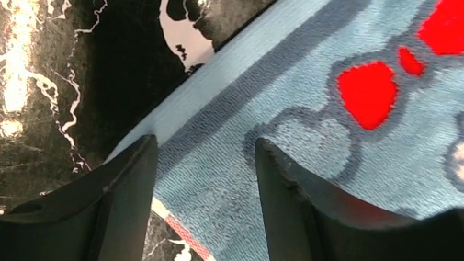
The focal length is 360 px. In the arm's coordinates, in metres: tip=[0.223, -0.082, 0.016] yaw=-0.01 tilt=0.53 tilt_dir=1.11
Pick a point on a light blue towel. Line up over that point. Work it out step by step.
Light blue towel: pixel (430, 159)
Where the gripper would land: (202, 143)
Gap right in the picture ≈ 0.089 m
Gap up in the picture ≈ -0.002 m
Picture right, in the arm's axes = (cos(yaw), sin(yaw)) = (cos(-0.01), sin(-0.01)) = (1.000, -0.010)
Picture up, in the arm's axes = (-sin(yaw), cos(yaw)) = (0.010, 1.000)
Move = gap right * picture right + gap up * picture up = 0.089 * (1.000, -0.010) + (-0.002) * (0.010, 1.000) = (0.089, -0.003) m
Goal = tip + move = (0.223, -0.082) + (0.089, -0.003) = (0.312, -0.085) m
Length of the move = sqrt(0.089^2 + (-0.003)^2) = 0.089 m
Lined up before moving (within 0.02 m)? 0.089 >= 0.02, so no
